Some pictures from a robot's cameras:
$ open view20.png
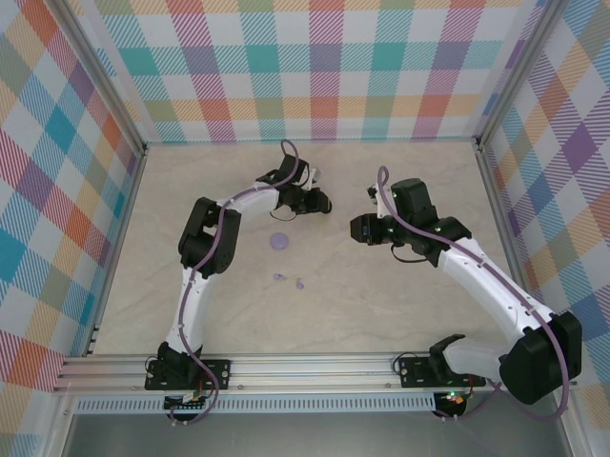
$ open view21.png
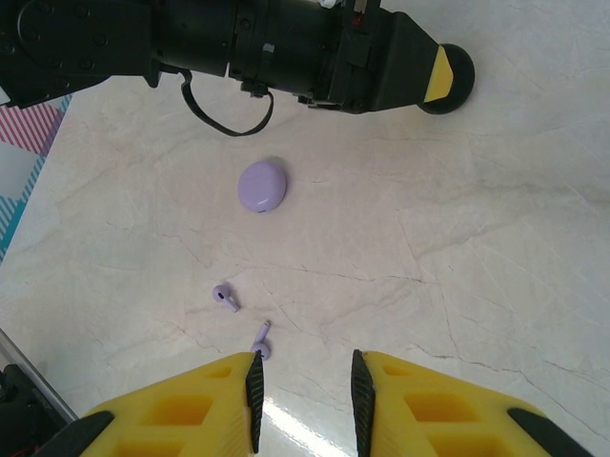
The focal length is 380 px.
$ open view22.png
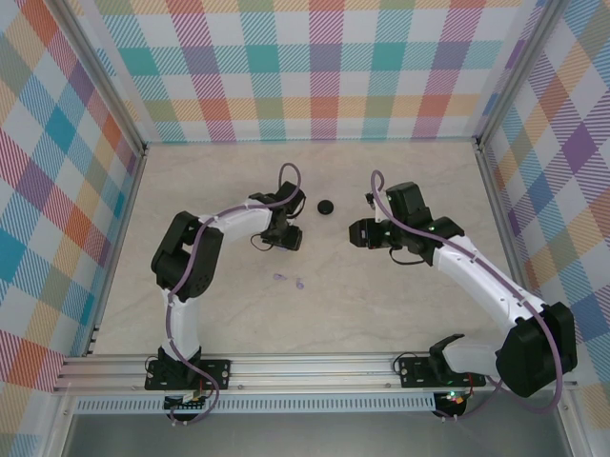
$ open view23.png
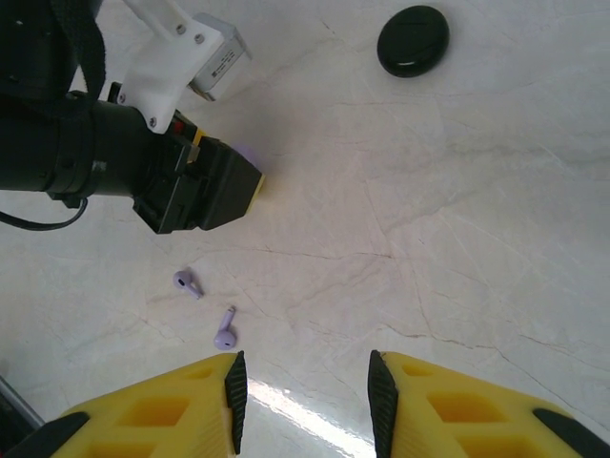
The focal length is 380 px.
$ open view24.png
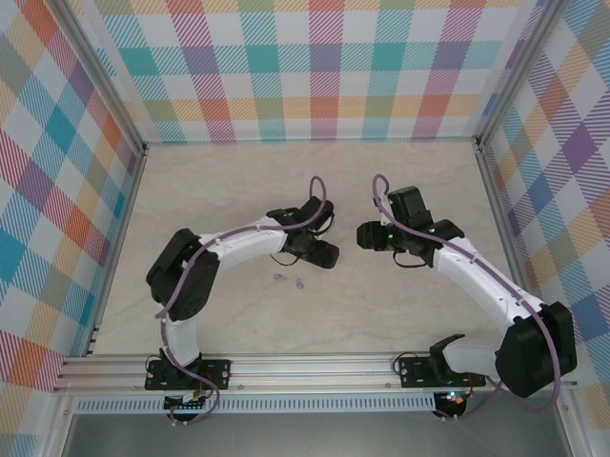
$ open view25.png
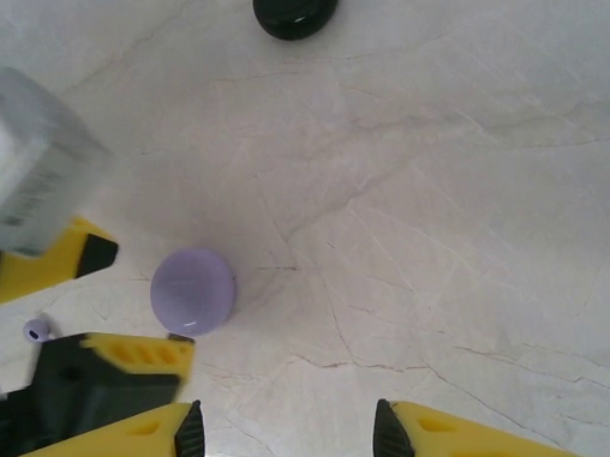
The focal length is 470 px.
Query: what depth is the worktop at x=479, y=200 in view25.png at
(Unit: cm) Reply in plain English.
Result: The photo places the worktop at x=479, y=200 in view25.png at a depth of 22.7cm.
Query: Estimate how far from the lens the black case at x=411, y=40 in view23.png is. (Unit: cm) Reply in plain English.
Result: Measured from the camera, the black case at x=411, y=40 in view23.png is 25.5cm away.
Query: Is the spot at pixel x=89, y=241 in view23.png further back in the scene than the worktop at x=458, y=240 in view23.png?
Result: Yep
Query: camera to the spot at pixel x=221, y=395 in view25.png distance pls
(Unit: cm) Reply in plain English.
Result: In camera coordinates, the spot at pixel x=221, y=395 in view25.png has a depth of 25.3cm.
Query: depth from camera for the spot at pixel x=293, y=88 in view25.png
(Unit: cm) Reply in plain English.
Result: Looking through the camera, the spot at pixel x=293, y=88 in view25.png is about 26.9cm away.
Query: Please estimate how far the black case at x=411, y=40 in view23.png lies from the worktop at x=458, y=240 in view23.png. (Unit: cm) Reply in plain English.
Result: Straight-line distance, the black case at x=411, y=40 in view23.png to the worktop at x=458, y=240 in view23.png: 14.0cm.
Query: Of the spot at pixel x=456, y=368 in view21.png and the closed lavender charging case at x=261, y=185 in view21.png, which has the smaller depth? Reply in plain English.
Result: Of the spot at pixel x=456, y=368 in view21.png and the closed lavender charging case at x=261, y=185 in view21.png, nearest the camera position is the spot at pixel x=456, y=368 in view21.png.
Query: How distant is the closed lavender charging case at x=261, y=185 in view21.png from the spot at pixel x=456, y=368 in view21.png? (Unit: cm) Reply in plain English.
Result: The distance separating the spot at pixel x=456, y=368 in view21.png and the closed lavender charging case at x=261, y=185 in view21.png is roughly 21.6cm.
